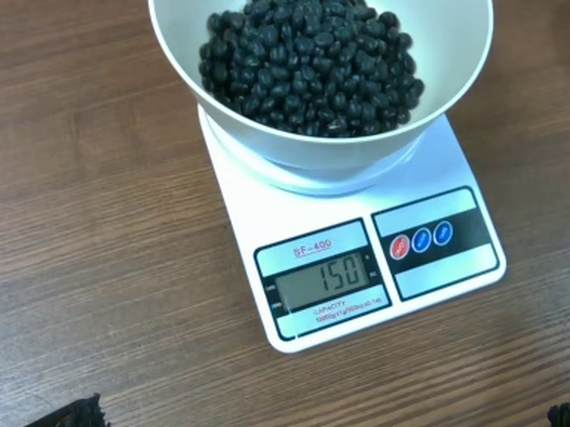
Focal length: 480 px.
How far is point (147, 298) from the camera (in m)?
0.283
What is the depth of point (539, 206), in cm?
32.9
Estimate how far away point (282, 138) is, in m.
0.209
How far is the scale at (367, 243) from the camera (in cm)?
30.0
